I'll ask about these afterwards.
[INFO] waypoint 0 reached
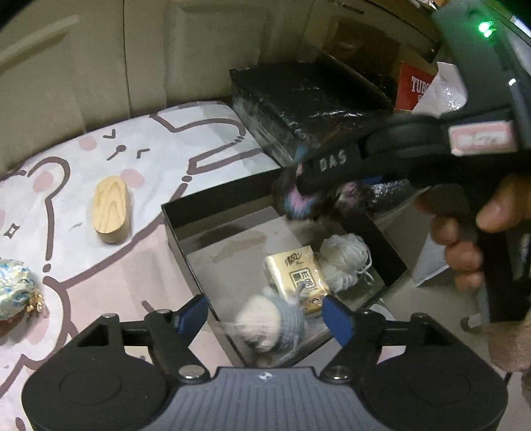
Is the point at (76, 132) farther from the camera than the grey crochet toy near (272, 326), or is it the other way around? the point at (76, 132)
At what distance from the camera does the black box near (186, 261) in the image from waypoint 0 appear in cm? 19.2 cm
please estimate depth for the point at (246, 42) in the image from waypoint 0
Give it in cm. 35.2 cm
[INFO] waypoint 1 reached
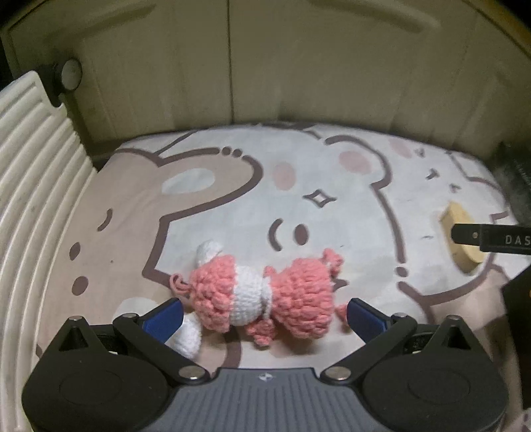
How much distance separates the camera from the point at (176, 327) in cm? 12.6 cm
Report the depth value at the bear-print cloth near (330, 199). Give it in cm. 26.7 cm
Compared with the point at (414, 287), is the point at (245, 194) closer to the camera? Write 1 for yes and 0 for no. 0
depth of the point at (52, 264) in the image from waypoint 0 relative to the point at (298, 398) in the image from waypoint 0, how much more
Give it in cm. 16.7 cm
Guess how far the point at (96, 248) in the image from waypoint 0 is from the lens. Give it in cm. 24.5 cm
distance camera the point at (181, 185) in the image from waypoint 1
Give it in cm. 27.6 cm
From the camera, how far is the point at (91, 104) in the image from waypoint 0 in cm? 29.5 cm
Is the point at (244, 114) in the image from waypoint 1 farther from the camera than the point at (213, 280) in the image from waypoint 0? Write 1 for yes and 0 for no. 1
